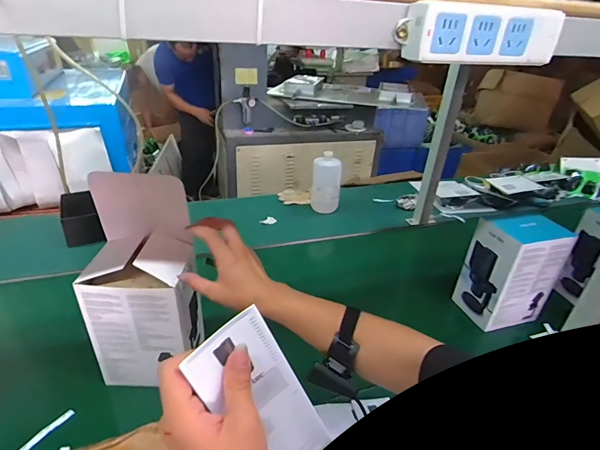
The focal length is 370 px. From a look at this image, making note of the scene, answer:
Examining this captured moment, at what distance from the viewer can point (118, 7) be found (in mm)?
286

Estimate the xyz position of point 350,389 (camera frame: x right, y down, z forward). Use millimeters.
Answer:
(69, 225, 502)

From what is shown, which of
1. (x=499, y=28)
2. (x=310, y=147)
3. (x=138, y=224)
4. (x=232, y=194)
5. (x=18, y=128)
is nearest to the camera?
(x=499, y=28)

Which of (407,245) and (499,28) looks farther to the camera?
(407,245)

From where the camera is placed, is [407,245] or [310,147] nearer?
[407,245]

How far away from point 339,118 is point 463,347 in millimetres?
1904

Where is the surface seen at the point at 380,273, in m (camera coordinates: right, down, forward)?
(0.238, 0.142, 1.088)

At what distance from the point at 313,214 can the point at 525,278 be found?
0.698m

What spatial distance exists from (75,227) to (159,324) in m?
0.596

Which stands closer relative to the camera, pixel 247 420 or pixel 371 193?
pixel 247 420

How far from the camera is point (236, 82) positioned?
7.297 feet

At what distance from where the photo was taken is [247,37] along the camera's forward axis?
0.324m

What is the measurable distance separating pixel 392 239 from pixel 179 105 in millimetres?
2157

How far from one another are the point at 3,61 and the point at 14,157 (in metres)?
0.319

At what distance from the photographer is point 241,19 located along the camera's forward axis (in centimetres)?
31.8

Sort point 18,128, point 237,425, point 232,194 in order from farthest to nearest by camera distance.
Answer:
point 232,194 > point 18,128 > point 237,425

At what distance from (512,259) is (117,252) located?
2.440 feet

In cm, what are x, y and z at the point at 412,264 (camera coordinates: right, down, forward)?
(33.9, 11.9, 110.2)

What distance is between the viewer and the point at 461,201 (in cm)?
139.3

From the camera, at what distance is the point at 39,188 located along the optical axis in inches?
54.18

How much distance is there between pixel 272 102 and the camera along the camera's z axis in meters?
2.339

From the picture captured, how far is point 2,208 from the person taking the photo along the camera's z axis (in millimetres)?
1355

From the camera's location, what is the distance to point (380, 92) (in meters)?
2.530
